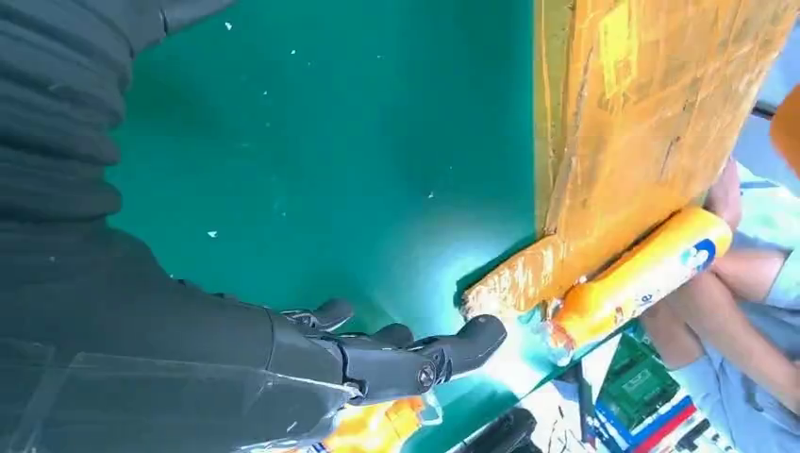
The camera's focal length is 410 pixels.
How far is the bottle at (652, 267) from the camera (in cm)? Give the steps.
Physical size ≈ 27.6 cm
Edges: (545, 341), (722, 220)
Size in pixels = √((722 - 545)² + (341 - 220)²) = 214 px
Distance = focal length × physical size / size in pixels = 410 × 27.6 / 214 = 52.9 cm
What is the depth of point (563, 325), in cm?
51.7
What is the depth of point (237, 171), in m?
0.23
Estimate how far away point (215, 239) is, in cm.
25.1
